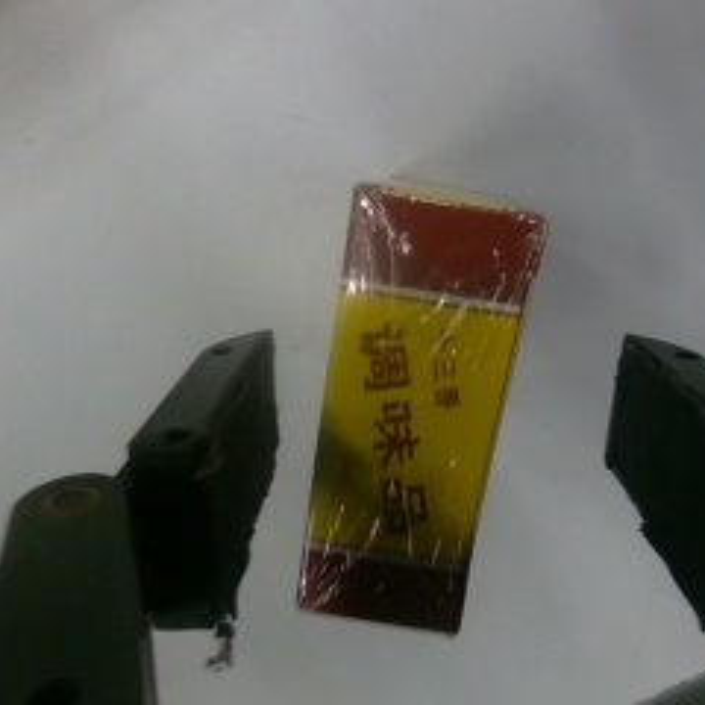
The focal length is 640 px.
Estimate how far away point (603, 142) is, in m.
0.19
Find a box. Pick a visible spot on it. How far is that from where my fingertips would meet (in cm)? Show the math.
Where the fingertips would meet: pixel (431, 389), depth ≈ 11.2 cm
Box: pixel (418, 442), depth ≈ 8.4 cm
Forward = object depth − fingertip depth = 8.4 − 11.2 = -2.8 cm
Right of the fingertips ≈ -0.4 cm
Down from the fingertips ≈ 0.5 cm
Distance = √(forward² + right² + down²) = √((-2.8)² + (-0.4)² + 0.5²) = 2.9 cm
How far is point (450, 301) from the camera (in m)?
0.08
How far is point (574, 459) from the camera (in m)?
0.22
